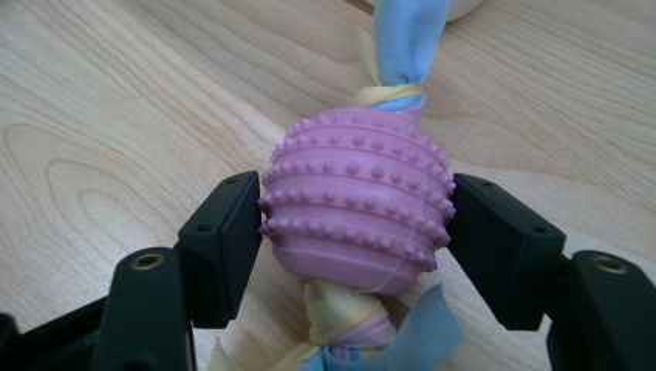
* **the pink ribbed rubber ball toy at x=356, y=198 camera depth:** 6.8cm
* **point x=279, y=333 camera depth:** 11.7cm
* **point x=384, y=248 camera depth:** 6.9cm
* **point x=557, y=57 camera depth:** 16.0cm
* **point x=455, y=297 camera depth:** 12.1cm
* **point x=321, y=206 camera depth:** 7.1cm
